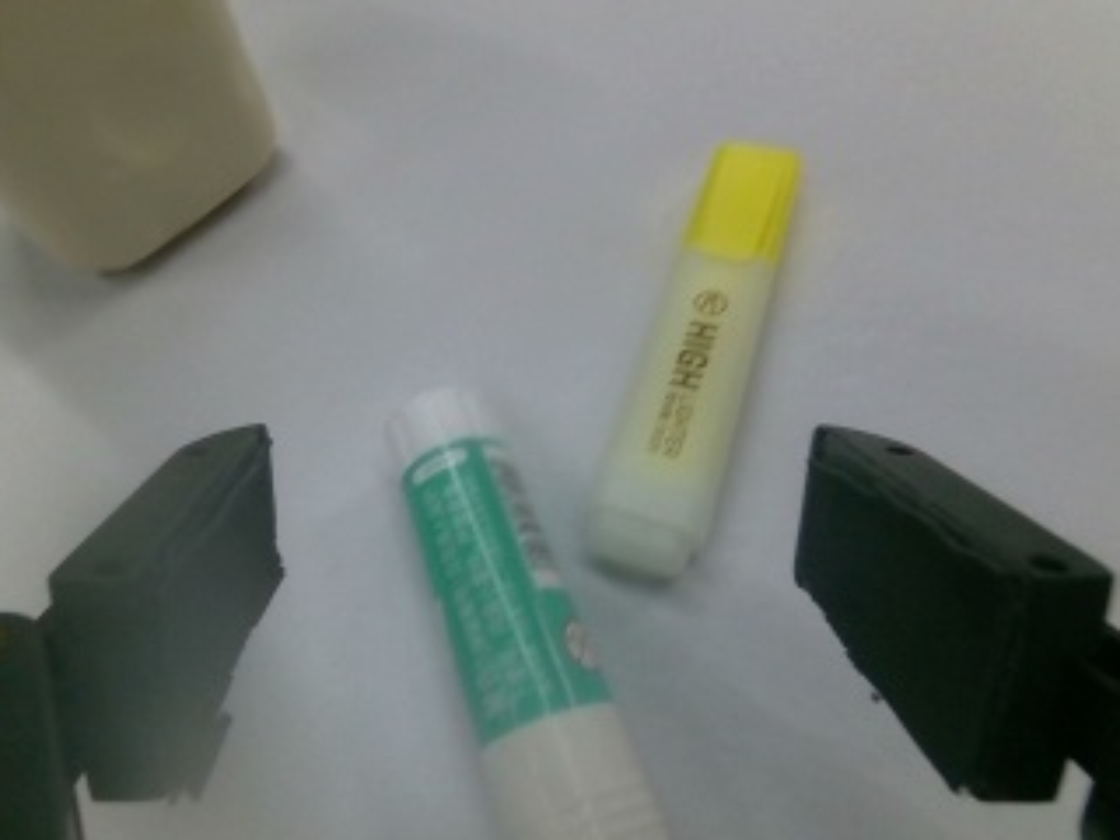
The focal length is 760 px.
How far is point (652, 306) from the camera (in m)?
0.194
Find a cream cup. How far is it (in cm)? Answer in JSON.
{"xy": [71, 113], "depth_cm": 18.6}
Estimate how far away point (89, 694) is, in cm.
6.6
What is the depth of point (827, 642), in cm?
14.6
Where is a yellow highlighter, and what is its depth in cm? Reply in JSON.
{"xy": [701, 358], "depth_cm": 16.8}
